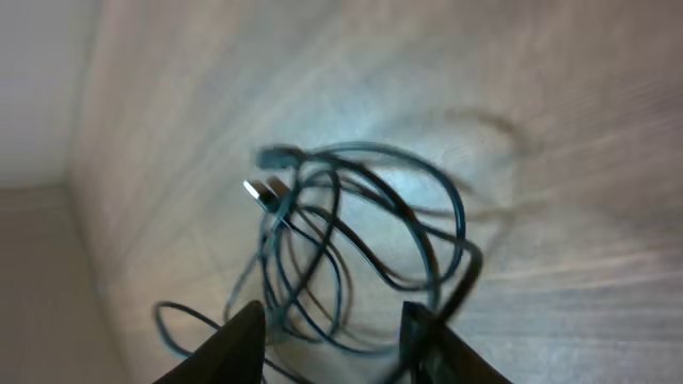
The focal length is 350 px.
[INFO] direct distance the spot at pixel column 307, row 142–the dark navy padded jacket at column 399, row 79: Not in frame.
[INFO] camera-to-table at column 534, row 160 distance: 12.8 centimeters.
